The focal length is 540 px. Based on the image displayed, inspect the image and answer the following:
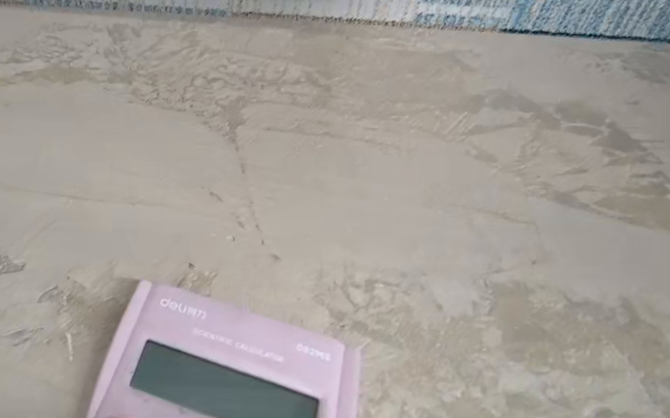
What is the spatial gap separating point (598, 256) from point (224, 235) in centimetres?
16.9

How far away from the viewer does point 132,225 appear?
234 mm

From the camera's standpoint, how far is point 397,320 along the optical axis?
0.240m

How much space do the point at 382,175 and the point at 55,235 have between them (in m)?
0.168

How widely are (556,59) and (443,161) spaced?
0.152 m

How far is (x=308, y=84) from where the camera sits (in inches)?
13.83

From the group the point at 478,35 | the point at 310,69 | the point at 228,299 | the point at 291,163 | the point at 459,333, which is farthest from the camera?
the point at 478,35

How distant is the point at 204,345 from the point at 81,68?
0.211 meters

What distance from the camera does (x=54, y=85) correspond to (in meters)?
0.293

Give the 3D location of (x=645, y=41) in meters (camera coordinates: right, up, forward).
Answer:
(0.194, 0.103, 0.481)

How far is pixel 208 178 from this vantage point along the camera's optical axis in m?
0.270

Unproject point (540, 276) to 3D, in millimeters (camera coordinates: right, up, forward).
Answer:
(82, -29, 281)

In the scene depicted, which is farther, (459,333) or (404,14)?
(404,14)

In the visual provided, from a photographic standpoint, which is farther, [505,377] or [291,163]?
[291,163]

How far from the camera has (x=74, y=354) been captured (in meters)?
0.181

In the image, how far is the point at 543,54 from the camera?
438mm

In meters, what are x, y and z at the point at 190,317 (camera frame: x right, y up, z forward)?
(-0.051, -0.036, 0.188)

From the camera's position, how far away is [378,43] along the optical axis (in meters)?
0.405

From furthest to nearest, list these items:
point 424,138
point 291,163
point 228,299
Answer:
point 424,138, point 291,163, point 228,299

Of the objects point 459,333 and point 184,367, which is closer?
point 184,367

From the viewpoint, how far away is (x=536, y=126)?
370mm

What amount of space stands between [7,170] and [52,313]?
0.294 feet

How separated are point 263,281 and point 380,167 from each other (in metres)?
0.103
